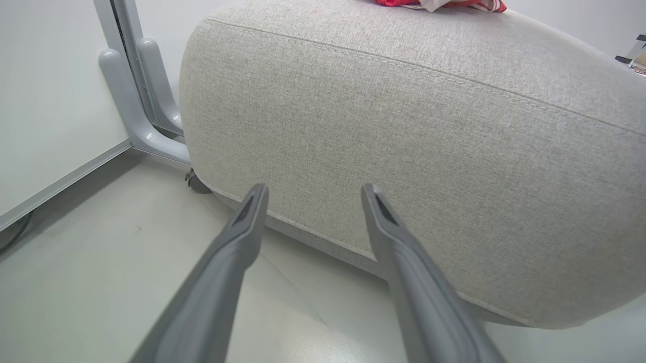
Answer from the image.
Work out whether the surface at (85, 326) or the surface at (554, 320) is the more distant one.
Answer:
the surface at (85, 326)
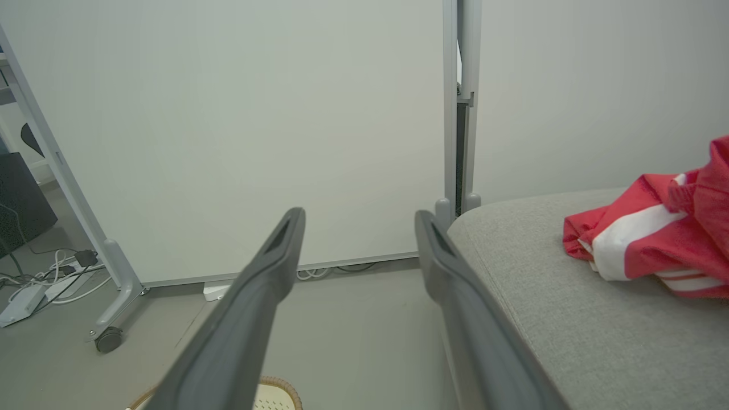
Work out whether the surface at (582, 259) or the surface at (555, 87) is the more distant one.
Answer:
the surface at (555, 87)
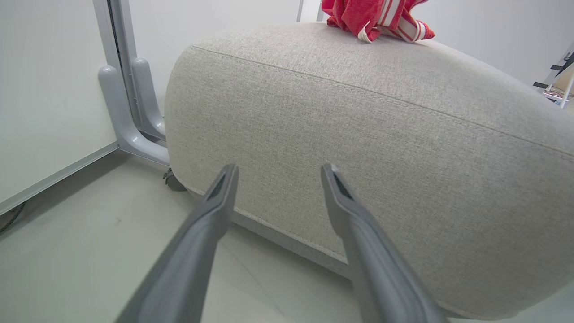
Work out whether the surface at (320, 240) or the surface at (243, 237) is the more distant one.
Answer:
the surface at (243, 237)
